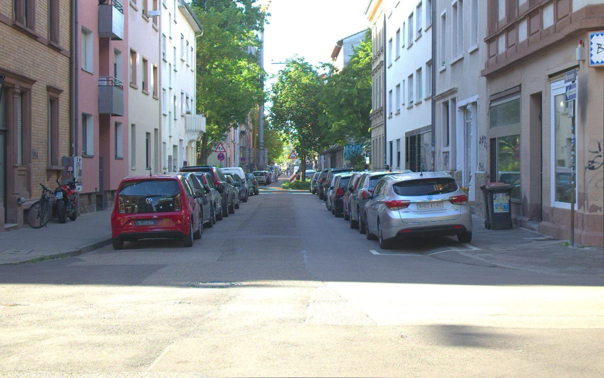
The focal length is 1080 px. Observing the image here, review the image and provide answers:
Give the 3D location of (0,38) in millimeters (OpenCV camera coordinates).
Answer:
(-6514, -3160, 23437)

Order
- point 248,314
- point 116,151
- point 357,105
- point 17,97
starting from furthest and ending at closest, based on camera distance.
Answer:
point 357,105 > point 116,151 > point 17,97 > point 248,314

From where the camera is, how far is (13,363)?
8508mm

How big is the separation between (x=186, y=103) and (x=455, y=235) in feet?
140

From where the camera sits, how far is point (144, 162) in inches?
1798

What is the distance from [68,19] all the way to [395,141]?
32160 mm

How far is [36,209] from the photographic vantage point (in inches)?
1045

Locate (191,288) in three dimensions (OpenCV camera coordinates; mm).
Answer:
(-1388, 1314, 13813)

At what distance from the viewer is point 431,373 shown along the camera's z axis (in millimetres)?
8026

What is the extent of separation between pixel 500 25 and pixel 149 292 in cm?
1846

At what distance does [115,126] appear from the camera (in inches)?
1534

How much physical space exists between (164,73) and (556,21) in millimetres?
30569

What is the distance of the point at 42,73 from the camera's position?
27.4 m

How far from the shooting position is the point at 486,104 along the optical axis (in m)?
32.2

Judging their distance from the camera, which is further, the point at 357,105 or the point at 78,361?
the point at 357,105

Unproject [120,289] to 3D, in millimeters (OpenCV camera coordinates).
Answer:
(-2279, 1312, 13723)

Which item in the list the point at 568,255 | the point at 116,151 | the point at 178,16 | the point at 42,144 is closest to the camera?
the point at 568,255

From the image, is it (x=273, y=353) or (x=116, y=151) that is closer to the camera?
(x=273, y=353)

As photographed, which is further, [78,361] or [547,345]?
[547,345]

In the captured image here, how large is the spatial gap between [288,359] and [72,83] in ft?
78.5

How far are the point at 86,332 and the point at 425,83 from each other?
37.6m

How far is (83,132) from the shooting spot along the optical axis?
32494 mm

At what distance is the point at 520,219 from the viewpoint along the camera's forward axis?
84.8ft
